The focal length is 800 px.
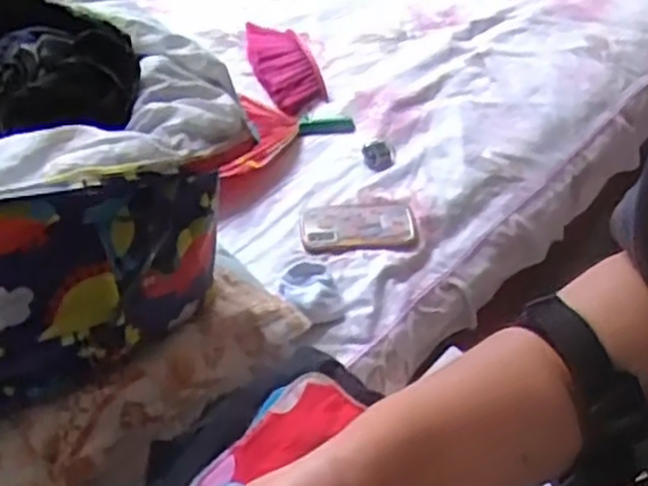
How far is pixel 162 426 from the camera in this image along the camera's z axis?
81.8 centimetres

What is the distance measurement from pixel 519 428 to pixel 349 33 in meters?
1.344

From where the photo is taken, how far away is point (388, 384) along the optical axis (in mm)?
1080

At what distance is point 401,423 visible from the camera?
355 mm

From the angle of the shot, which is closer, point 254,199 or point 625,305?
point 625,305

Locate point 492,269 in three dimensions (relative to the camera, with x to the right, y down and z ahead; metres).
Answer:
(0.267, 0.042, 1.261)

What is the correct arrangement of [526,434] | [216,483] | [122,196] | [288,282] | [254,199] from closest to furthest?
[526,434]
[216,483]
[122,196]
[288,282]
[254,199]

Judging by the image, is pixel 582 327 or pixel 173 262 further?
pixel 173 262

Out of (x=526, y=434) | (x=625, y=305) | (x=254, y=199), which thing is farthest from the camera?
(x=254, y=199)

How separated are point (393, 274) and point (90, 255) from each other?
0.513 metres

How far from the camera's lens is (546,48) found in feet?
5.148

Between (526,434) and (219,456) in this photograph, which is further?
(219,456)

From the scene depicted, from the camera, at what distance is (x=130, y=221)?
724mm

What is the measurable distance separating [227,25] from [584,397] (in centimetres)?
159.5

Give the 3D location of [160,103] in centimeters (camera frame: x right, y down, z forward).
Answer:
(-15.4, -13.2, 75.9)

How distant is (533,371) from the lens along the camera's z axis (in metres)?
0.383

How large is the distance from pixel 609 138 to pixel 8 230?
1.120 metres

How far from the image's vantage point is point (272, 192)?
124.9cm

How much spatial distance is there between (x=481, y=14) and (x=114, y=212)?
119.8 centimetres

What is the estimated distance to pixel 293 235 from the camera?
118.7cm

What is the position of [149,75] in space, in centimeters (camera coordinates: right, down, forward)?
(-17.0, -16.3, 78.6)

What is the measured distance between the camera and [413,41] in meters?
1.617

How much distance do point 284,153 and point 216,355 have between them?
54.5 cm
